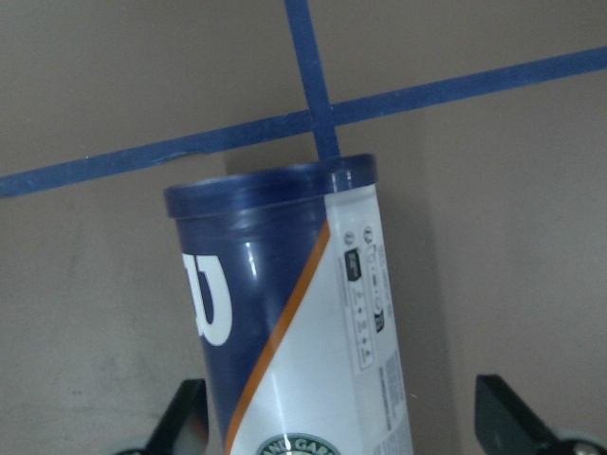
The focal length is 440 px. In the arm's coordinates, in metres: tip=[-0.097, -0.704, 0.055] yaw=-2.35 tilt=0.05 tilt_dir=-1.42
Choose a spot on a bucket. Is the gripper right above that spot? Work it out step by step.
Bucket: at (295, 323)
Going straight down, the gripper lands at: (338, 387)
Error right in the picture ≈ -0.015 m
Error up in the picture ≈ 0.030 m
Picture right, in the arm's axes = (cos(yaw), sin(yaw)) = (cos(-2.35), sin(-2.35)) = (-0.703, -0.711)
Picture up, in the arm's axes = (-sin(yaw), cos(yaw)) = (0.711, -0.703)
Move = error right × picture right + error up × picture up = -0.015 × (-0.703, -0.711) + 0.030 × (0.711, -0.703) = (0.032, -0.010) m
Target = tip + move = (-0.097, -0.704) + (0.032, -0.010) = (-0.065, -0.714) m
Length of the move = √(0.032² + (-0.010)²) = 0.034 m
Lined up (within 0.02 m)? 0.034 ≥ 0.02, so no
